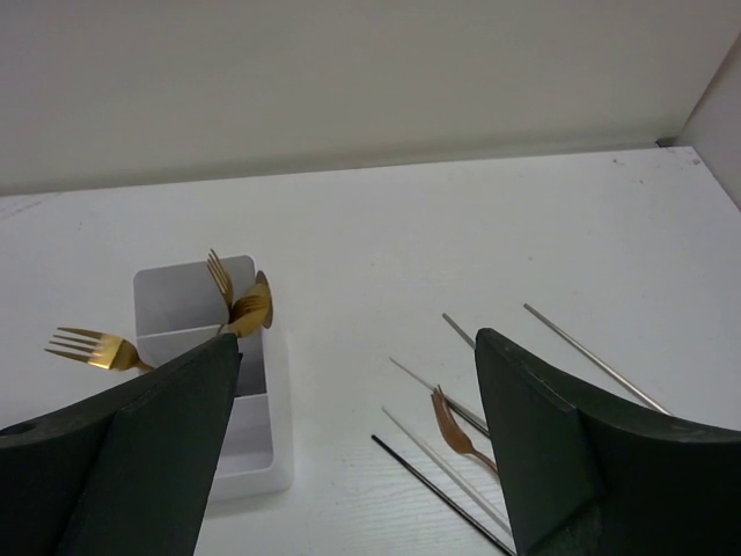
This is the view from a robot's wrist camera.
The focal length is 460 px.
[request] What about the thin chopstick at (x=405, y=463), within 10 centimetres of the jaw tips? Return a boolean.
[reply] false
